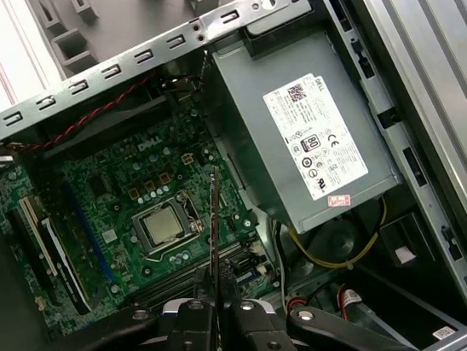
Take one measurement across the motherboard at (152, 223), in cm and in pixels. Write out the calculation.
True size ≈ 24.1 cm
Edge pixels: (22, 269), (238, 193)
Size in pixels = √((238 − 22)² + (269 − 193)²) = 229 px
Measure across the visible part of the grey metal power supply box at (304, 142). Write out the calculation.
True size ≈ 11.5 cm
Edge pixels: (263, 57), (339, 213)
Size in pixels = √((339 − 263)² + (213 − 57)²) = 174 px
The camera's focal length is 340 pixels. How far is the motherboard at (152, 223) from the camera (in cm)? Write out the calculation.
Distance = focal length × true size ÷ size in pixels = 340 × 24.1 ÷ 229 = 35.8 cm
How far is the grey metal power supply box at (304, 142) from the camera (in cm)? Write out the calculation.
Distance = focal length × true size ÷ size in pixels = 340 × 11.5 ÷ 174 = 22.5 cm
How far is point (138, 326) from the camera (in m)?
0.097
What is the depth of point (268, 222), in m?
0.375
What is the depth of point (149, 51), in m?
0.209
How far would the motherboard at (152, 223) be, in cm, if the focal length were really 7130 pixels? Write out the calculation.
Distance = focal length × true size ÷ size in pixels = 7130 × 24.1 ÷ 229 = 750.4 cm
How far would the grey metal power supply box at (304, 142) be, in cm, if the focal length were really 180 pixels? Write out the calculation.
Distance = focal length × true size ÷ size in pixels = 180 × 11.5 ÷ 174 = 11.9 cm
